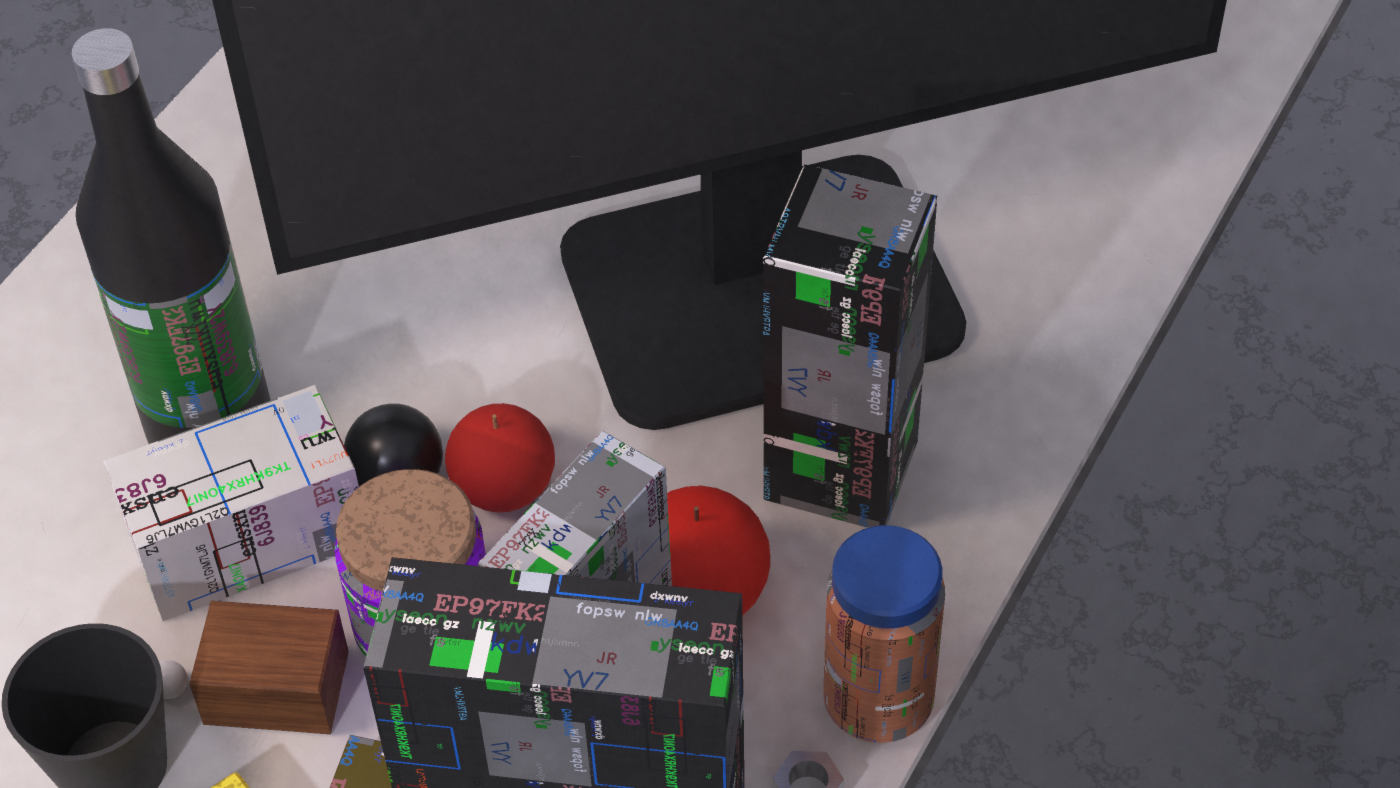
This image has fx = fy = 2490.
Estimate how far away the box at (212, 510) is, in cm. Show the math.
Actual size ≈ 12.4 cm
Edges: (132, 541), (350, 459)
Size in pixels = √((350 - 132)² + (541 - 459)²) = 233 px
Distance from the camera = focal length × actual size / size in pixels = 2490 × 12.4 / 233 = 132.5 cm
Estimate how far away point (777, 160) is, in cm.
144.9
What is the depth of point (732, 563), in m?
1.329
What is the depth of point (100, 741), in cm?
133.7
